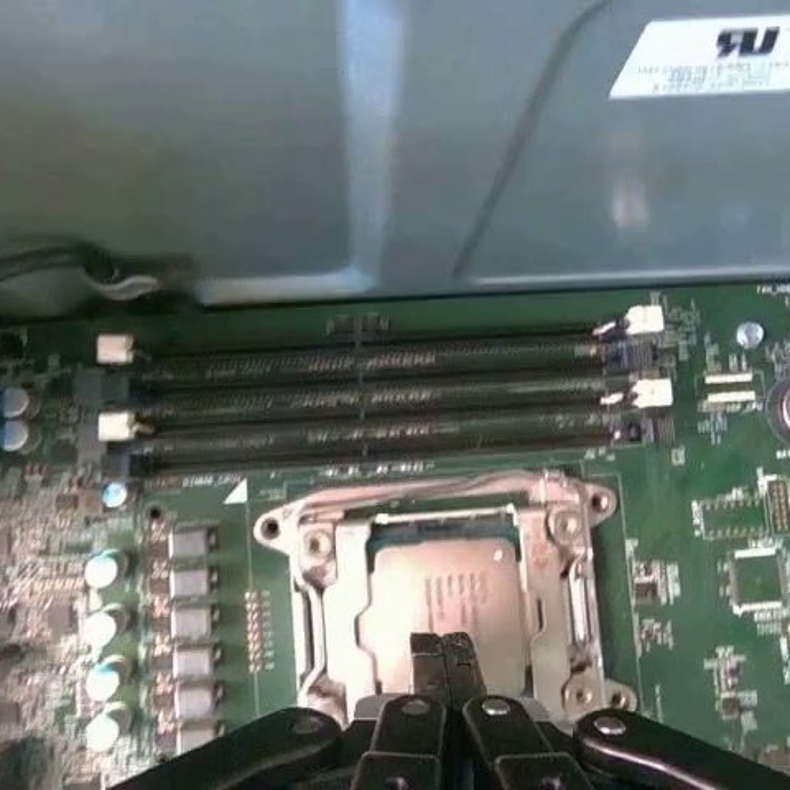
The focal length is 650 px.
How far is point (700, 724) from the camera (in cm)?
18.3
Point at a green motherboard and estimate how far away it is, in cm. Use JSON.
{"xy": [78, 478], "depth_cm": 18.0}
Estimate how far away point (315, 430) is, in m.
0.185
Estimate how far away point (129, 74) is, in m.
0.091
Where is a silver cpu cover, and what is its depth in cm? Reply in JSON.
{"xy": [392, 560], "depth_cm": 17.5}
